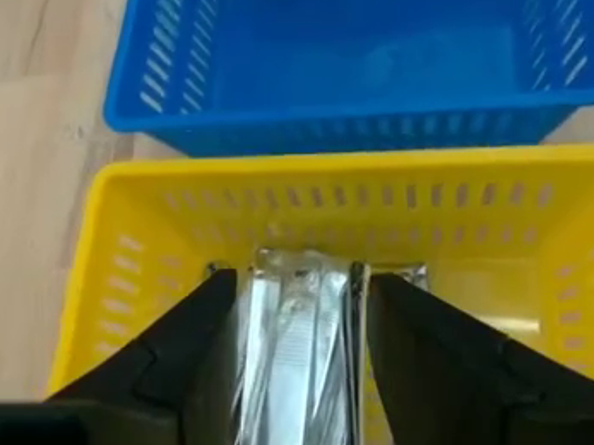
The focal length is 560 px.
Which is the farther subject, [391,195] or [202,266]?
[202,266]

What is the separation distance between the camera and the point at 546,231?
17.3 centimetres

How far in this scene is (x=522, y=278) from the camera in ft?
0.616

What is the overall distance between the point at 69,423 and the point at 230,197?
142 mm

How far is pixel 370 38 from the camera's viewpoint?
0.748 ft

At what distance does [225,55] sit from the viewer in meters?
0.240

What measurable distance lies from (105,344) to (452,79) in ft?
0.516

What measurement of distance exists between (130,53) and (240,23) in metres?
0.074

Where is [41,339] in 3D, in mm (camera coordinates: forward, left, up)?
(215, 102, -47)

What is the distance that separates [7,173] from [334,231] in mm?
162

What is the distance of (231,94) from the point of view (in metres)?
0.234

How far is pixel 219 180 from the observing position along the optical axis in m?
0.165

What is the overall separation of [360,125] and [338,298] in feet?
0.192

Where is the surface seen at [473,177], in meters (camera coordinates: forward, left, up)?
(0.152, -0.047, 0.012)

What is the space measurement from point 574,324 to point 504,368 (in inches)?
4.44

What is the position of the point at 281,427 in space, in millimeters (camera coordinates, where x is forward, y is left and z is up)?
(175, 5, -64)

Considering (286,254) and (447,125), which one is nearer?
(447,125)

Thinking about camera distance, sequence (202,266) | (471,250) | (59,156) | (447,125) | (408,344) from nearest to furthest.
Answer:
1. (408,344)
2. (447,125)
3. (471,250)
4. (202,266)
5. (59,156)

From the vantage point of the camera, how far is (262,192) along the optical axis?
169 millimetres

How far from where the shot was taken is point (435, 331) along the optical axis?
0.262 feet

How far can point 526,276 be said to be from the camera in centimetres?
18.8

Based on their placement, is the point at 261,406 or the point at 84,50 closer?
the point at 261,406

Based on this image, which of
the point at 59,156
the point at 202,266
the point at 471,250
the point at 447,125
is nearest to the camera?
the point at 447,125
